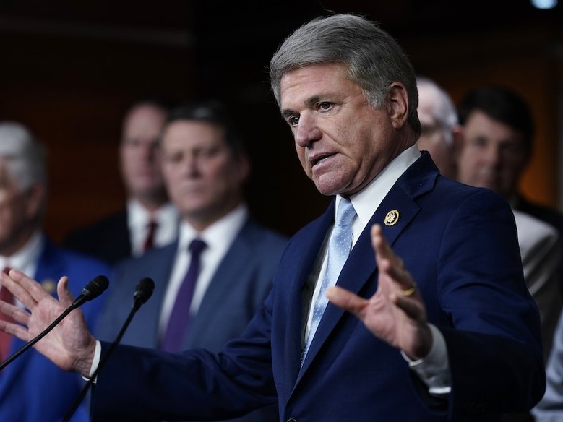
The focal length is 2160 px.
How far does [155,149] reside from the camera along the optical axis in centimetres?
1038

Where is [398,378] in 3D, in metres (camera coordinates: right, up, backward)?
(0.22, -0.31, -4.05)

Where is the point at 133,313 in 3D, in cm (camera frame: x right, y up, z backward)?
(-32, -22, -467)

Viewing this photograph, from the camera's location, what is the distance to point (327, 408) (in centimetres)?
417

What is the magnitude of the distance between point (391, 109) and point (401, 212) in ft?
1.05

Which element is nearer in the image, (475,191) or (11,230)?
(475,191)

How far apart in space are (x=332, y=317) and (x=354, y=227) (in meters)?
0.42

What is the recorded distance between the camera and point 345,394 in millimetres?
4128

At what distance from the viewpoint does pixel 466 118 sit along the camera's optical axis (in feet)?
27.7

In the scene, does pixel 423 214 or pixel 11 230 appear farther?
pixel 11 230

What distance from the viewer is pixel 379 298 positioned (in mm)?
3487

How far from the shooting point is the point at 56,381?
297 inches

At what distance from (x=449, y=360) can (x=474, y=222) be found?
0.60 meters

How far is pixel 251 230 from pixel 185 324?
0.59m

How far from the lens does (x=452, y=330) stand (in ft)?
11.7

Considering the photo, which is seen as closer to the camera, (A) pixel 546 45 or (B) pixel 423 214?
(B) pixel 423 214

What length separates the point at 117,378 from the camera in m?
4.72

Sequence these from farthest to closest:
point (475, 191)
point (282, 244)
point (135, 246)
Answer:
point (135, 246), point (282, 244), point (475, 191)

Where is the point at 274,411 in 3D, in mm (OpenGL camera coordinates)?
(-22, -615, -6614)

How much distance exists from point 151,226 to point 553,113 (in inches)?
105

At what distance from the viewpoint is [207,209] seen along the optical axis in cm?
786

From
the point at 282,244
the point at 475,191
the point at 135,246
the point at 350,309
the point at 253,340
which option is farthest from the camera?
the point at 135,246

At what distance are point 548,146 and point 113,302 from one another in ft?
15.0
